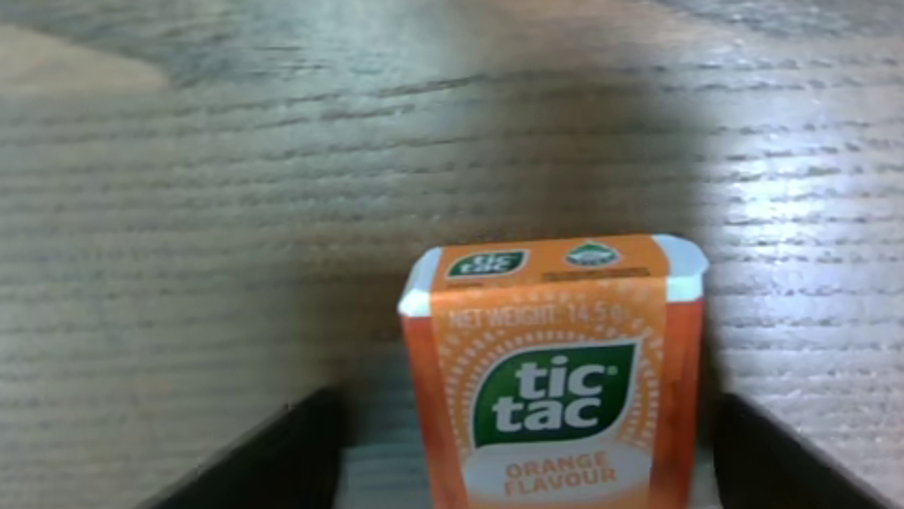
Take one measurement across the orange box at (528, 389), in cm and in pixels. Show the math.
True size ≈ 3.7 cm
Endpoints: (417, 389), (695, 389)
Size in the image = 695 − 417 = 278 px
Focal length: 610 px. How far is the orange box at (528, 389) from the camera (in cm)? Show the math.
Depth = focal length × true size / size in the image = 610 × 3.7 / 278 = 8.1 cm
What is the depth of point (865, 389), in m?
0.10
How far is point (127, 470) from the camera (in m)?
0.10
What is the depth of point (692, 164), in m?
0.09
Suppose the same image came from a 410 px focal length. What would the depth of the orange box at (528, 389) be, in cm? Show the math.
Depth = focal length × true size / size in the image = 410 × 3.7 / 278 = 5.5 cm
